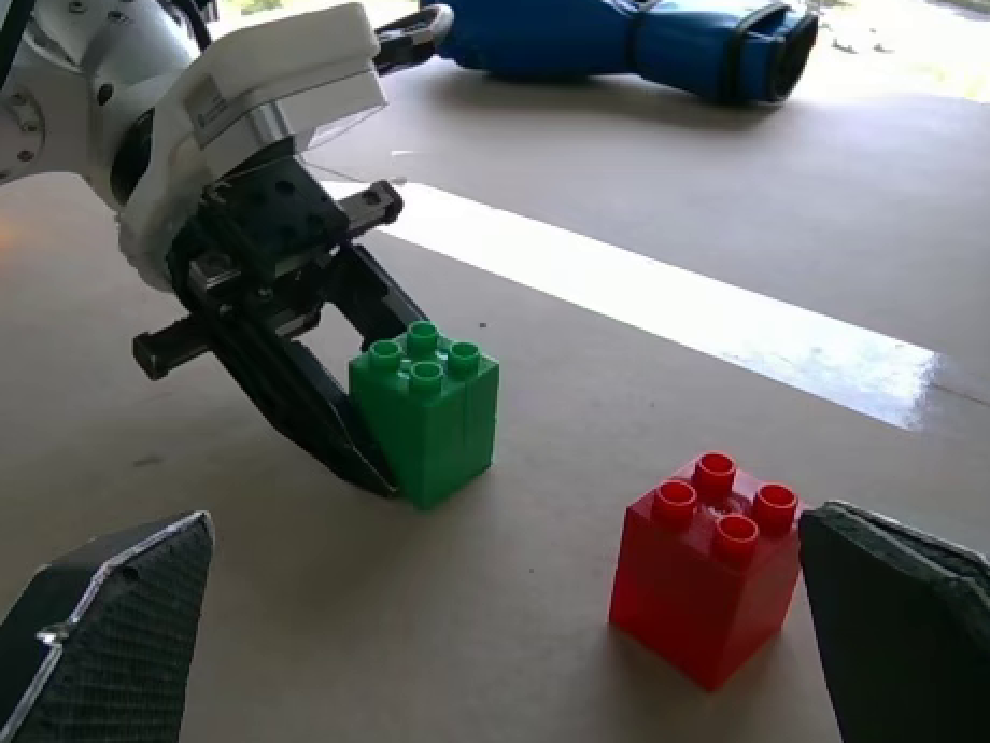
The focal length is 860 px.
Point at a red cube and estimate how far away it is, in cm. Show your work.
Location: (709, 571)
Edge pixels: (648, 647), (765, 482)
Span in the image = sqrt((765 - 648)^2 + (647 - 482)^2) = 202 px
Real span ≈ 4.6 cm
Distance from the camera = focal length * real span / span in the image = 860 * 4.6 / 202 = 19.6 cm
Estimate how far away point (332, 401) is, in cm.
23.9
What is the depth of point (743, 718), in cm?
18.3
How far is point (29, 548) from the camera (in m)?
0.23
